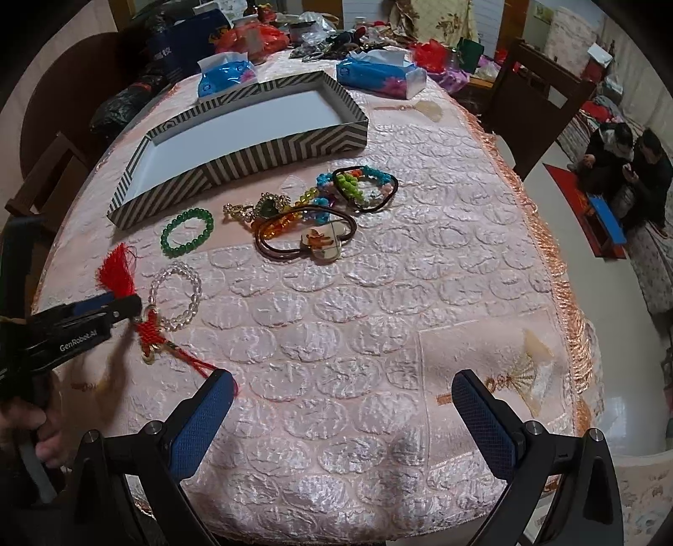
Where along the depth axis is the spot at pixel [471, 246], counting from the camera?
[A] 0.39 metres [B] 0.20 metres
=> B
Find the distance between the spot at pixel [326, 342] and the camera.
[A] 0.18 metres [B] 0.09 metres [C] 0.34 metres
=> A
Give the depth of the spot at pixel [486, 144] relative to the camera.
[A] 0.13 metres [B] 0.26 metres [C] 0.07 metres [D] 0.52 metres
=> B
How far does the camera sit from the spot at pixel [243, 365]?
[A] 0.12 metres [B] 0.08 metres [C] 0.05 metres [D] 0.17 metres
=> D
